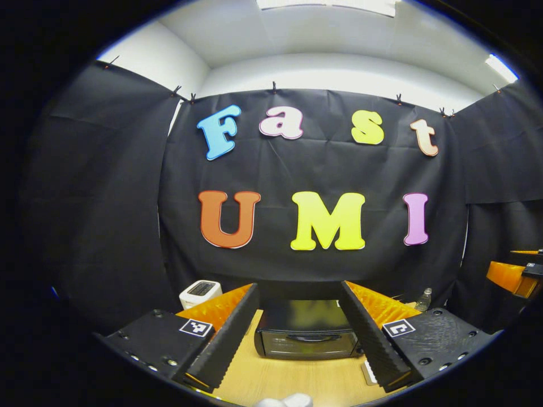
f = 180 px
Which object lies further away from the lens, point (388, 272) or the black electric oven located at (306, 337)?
point (388, 272)
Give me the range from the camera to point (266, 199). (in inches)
~33.3 inches
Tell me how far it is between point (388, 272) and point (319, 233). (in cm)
~44.6 centimeters
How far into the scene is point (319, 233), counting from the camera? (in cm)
~80.1 centimeters
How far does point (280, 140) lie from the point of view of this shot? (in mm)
~856 millimeters
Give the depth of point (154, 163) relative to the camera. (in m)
~0.839 meters
